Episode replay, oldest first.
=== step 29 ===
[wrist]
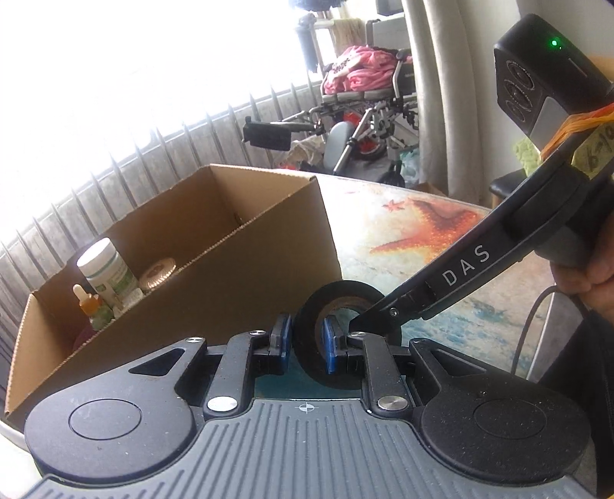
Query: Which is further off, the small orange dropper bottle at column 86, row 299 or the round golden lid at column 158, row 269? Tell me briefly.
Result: I think the round golden lid.
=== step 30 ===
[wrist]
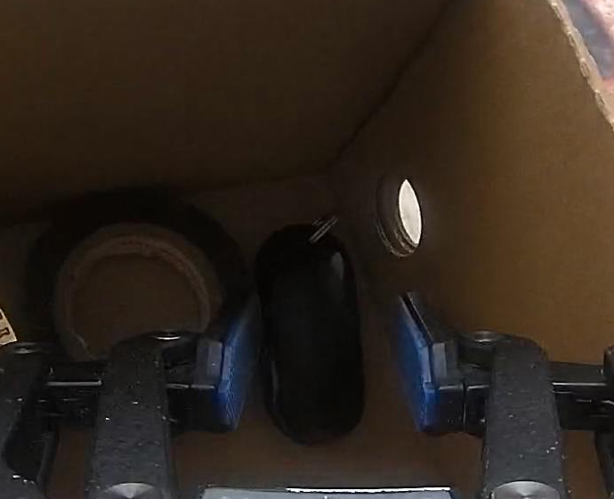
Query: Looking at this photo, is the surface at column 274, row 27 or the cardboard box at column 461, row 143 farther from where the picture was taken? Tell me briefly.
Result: The cardboard box at column 461, row 143 lies farther out.
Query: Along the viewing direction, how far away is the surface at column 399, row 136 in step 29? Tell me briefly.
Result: 1.263 m or so.
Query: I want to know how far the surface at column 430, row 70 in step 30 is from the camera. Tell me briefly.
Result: Roughly 0.175 m.
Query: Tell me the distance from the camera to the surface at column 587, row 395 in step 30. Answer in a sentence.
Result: The camera is 0.095 m from the surface at column 587, row 395 in step 30.
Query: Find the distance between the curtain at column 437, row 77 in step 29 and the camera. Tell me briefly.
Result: That's 0.845 m.
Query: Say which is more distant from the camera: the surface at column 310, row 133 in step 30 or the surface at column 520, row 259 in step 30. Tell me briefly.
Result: The surface at column 310, row 133 in step 30.
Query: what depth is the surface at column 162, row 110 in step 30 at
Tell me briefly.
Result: Approximately 0.171 m.
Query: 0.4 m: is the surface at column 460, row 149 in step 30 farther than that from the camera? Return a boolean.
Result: False
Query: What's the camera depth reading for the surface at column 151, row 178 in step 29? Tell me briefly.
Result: About 1.403 m.
